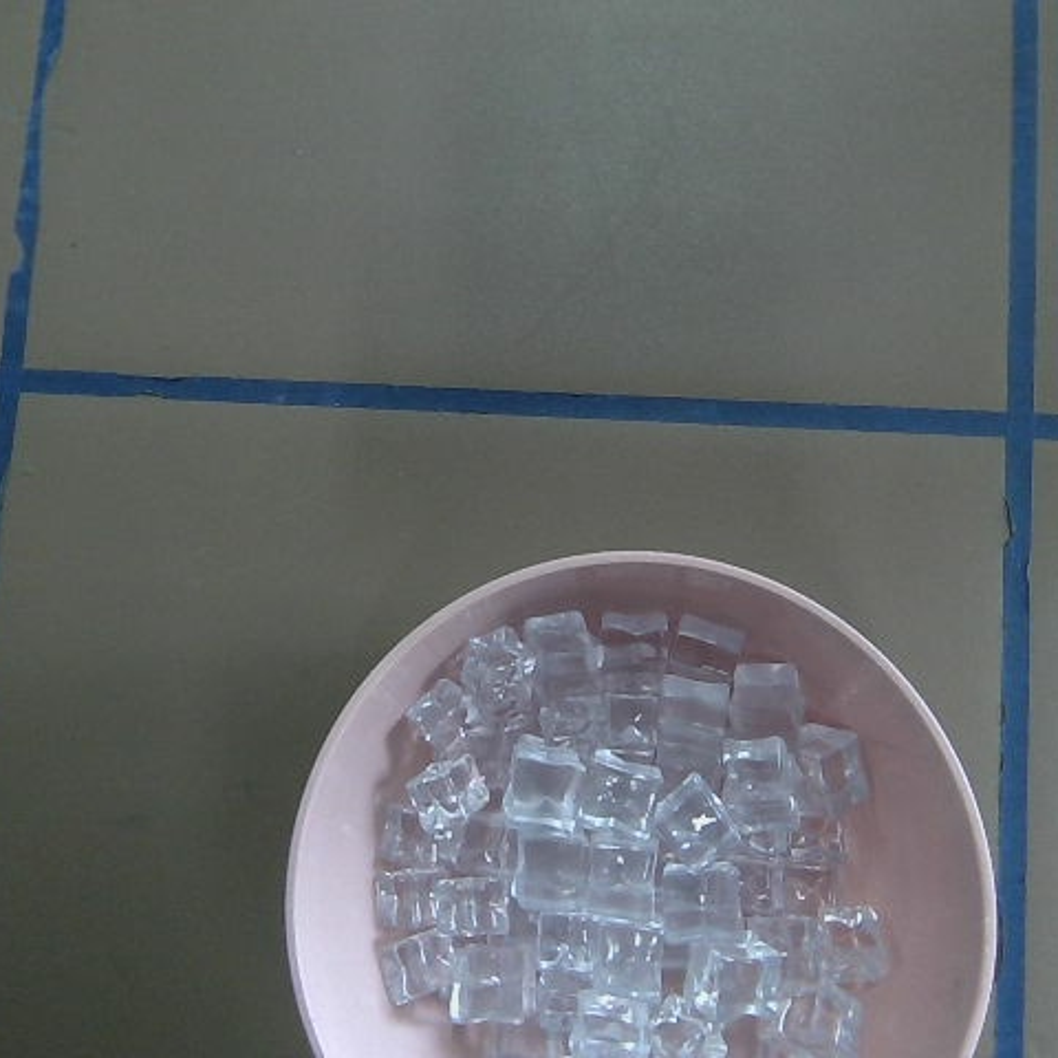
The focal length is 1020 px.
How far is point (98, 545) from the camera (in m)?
0.410
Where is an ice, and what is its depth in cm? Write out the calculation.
Pixel: (492, 975)
Edge pixels: (452, 983), (534, 983)
Size in the image = 534 - 452 = 82 px
True size ≈ 2.7 cm
Distance from the camera = focal length · true size / size in the image = 1020 · 2.7 / 82 = 33.6 cm
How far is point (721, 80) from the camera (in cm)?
41.5
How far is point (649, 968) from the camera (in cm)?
33.3
